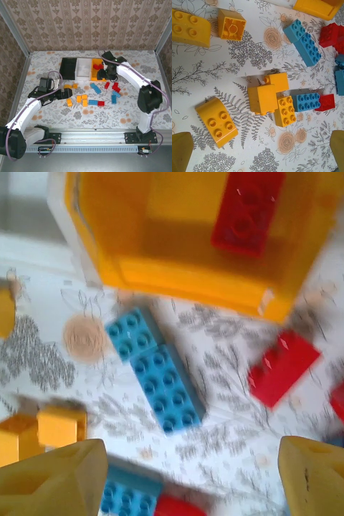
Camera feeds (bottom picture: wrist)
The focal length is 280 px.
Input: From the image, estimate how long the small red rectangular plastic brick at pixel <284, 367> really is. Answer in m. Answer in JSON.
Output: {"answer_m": 0.047}
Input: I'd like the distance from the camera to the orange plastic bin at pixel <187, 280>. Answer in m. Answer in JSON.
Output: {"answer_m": 0.166}
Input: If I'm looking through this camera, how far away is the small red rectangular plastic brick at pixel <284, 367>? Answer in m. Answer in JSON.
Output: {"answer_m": 0.171}
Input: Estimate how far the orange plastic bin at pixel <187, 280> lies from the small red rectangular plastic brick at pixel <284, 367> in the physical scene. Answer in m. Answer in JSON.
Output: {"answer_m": 0.079}
